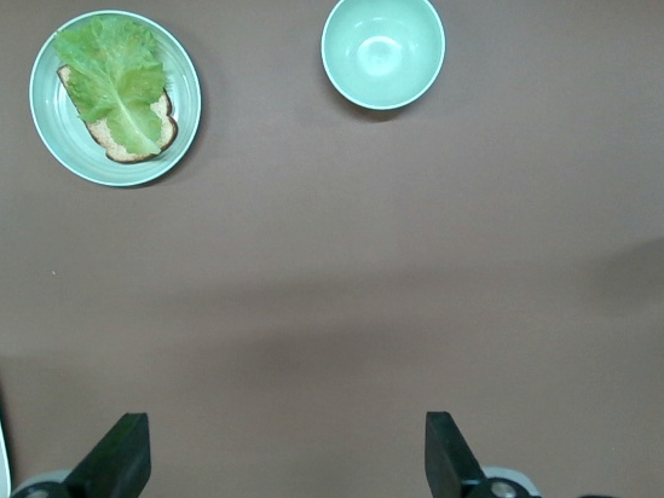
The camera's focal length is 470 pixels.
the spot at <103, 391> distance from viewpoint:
61 cm.
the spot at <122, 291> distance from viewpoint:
59 cm.
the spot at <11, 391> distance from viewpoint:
61 cm.
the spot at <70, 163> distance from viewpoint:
55 cm.
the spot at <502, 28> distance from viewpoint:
56 cm.
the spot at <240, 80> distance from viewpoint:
56 cm.
